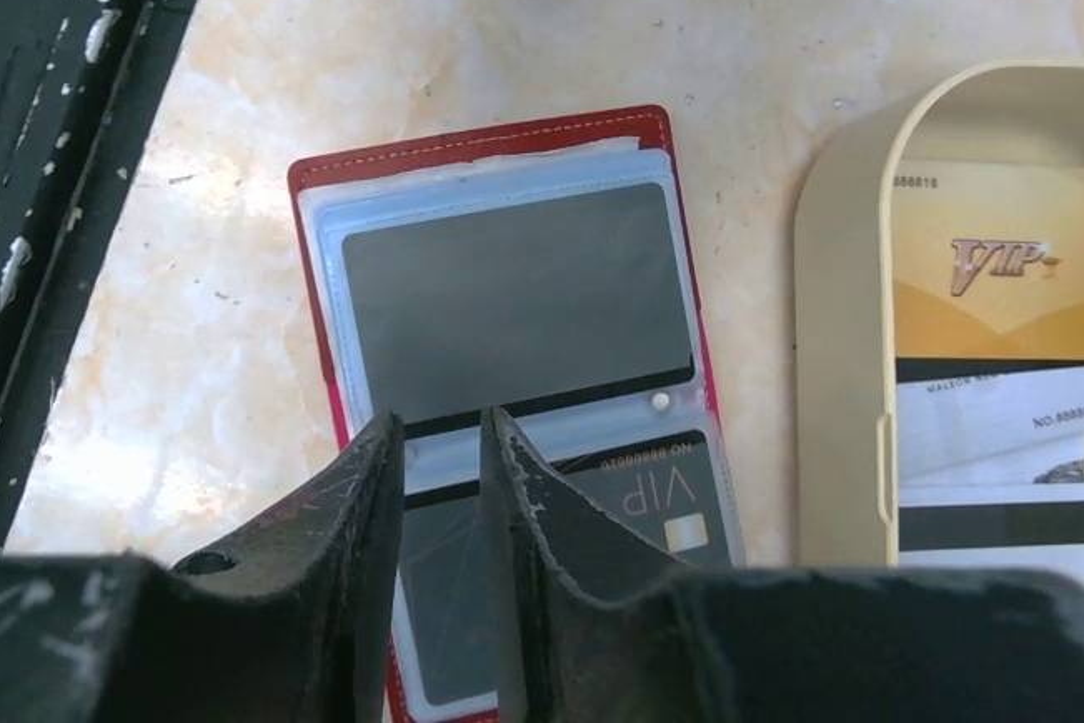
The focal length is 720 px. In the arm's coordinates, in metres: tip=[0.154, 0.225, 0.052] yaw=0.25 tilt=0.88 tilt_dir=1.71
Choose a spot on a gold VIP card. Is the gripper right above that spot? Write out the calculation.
Gold VIP card: at (1001, 227)
Going straight down, the gripper lands at: (425, 410)
Offset right in the picture ≈ 0.158 m
Offset up in the picture ≈ 0.049 m
Picture right, in the arm's axes = (cos(yaw), sin(yaw)) = (cos(0.25), sin(0.25)) = (0.969, 0.247)
Picture up, in the arm's axes = (-sin(yaw), cos(yaw)) = (-0.247, 0.969)
Move = offset right × picture right + offset up × picture up = 0.158 × (0.969, 0.247) + 0.049 × (-0.247, 0.969) = (0.141, 0.087) m
Target = tip + move = (0.154, 0.225) + (0.141, 0.087) = (0.295, 0.312) m
Distance to move = √(0.141² + 0.087²) = 0.166 m
Lined up (within 0.02 m)? 0.166 ≥ 0.02, so no
